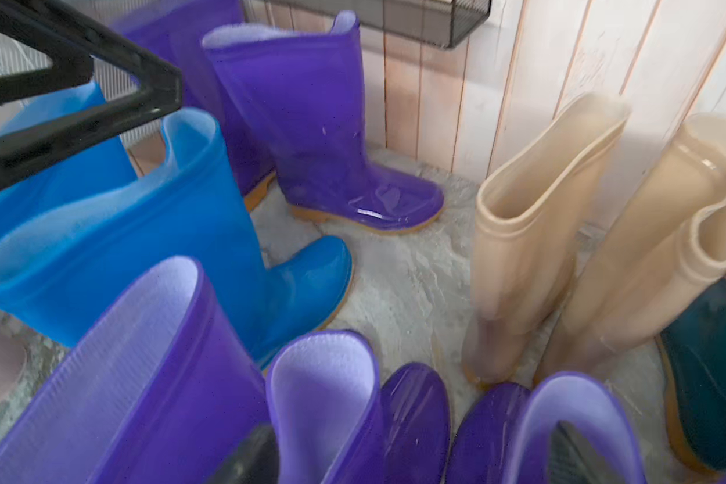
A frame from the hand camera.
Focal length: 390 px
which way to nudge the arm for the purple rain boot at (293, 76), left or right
Left

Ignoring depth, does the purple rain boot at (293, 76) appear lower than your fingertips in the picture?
No

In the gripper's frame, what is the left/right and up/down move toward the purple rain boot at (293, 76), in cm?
13.4 cm to the left and 3.3 cm up

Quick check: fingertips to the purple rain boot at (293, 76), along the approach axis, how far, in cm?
37.4 cm

